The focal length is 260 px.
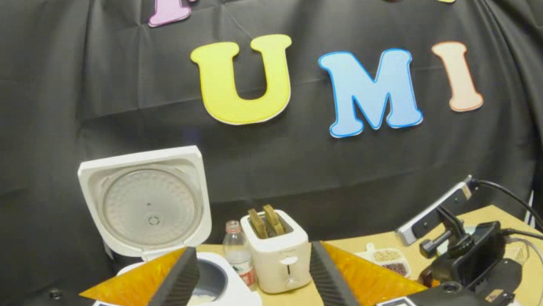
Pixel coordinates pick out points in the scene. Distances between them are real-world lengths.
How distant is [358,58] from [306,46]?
0.634 feet

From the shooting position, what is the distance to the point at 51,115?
2.121 feet

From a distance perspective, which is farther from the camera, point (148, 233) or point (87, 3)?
point (87, 3)

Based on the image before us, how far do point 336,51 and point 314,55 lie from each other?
8.6 cm

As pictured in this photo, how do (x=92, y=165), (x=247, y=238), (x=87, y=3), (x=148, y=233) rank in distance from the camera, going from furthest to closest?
(x=87, y=3)
(x=247, y=238)
(x=148, y=233)
(x=92, y=165)

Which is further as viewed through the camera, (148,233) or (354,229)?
(354,229)

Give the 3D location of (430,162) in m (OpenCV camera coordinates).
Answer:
(0.606, 0.054, 0.820)

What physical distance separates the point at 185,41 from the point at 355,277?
963mm

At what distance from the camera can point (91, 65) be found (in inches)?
31.79

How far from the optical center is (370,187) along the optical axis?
852mm

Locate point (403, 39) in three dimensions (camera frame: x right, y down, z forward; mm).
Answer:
(522, -478, 777)

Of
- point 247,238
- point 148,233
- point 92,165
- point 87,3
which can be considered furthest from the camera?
point 87,3

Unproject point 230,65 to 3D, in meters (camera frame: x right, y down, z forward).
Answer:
(-0.140, -0.347, 0.820)

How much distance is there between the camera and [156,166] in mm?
447

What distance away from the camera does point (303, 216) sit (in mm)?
881

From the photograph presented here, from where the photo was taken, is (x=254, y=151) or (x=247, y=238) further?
(x=254, y=151)

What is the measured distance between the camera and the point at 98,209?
40.4cm

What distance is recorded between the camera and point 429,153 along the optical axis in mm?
817

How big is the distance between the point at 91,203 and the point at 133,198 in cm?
9.0

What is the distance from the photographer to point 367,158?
33.06 inches

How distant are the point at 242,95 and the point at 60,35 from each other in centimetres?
83.4

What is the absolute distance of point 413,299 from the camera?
7.3cm

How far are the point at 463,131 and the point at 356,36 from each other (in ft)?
1.968
